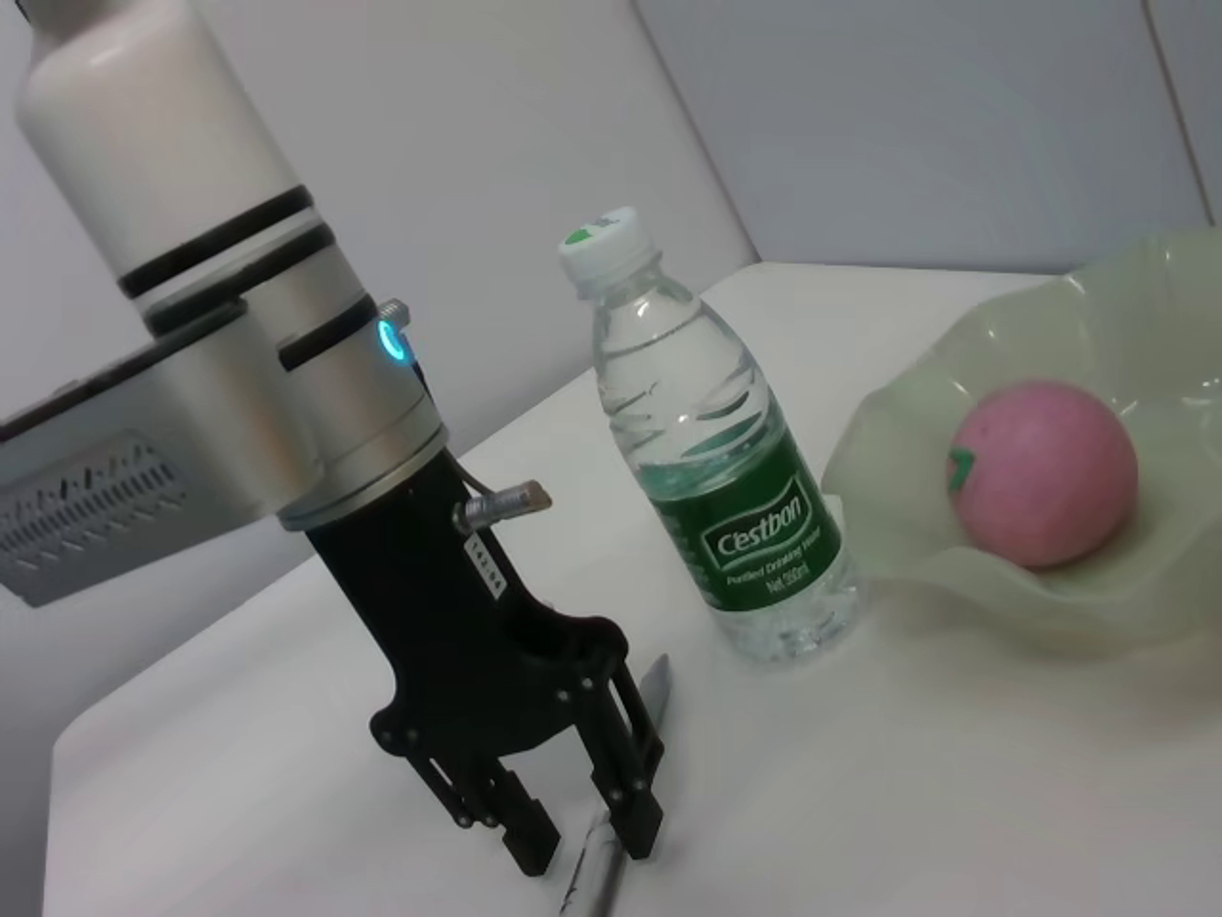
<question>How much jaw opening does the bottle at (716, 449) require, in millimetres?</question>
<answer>Approximately 58 millimeters</answer>
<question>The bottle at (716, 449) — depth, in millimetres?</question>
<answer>Approximately 405 millimeters</answer>
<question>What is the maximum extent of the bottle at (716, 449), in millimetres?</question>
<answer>Approximately 181 millimeters</answer>
